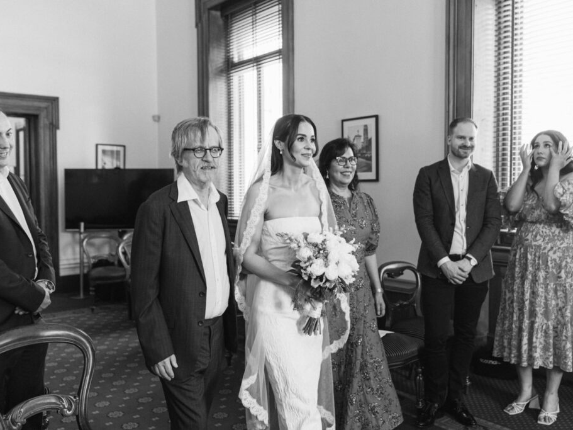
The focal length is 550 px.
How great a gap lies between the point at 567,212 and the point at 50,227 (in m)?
6.83

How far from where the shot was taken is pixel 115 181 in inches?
303

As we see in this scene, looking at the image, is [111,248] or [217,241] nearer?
[217,241]

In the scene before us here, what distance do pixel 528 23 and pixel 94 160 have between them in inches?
245

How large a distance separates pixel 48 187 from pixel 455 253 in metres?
6.28

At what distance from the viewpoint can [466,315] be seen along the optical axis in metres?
3.37

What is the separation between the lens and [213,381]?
2.23 meters

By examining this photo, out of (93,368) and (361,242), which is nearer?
(93,368)

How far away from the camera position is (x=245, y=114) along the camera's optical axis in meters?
7.40

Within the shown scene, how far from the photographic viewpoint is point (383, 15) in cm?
496

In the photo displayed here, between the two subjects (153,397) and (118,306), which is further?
(118,306)

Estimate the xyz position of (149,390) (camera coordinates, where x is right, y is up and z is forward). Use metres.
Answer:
(-1.04, -1.33, 4.15)

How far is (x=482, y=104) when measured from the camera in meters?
4.45

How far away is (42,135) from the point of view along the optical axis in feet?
25.3

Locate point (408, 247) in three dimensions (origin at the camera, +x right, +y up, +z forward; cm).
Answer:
(109, -29, 483)

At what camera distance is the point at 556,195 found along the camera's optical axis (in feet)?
10.8

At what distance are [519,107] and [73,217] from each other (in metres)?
5.93

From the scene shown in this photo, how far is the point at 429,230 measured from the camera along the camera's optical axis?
3400 mm

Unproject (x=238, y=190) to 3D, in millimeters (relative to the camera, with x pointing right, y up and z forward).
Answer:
(-673, 341, 7604)

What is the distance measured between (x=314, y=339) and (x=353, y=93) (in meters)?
3.42

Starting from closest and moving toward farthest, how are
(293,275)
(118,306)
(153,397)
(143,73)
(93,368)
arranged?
(93,368)
(293,275)
(153,397)
(118,306)
(143,73)

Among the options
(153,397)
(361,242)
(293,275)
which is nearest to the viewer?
(293,275)

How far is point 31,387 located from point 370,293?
1811 mm
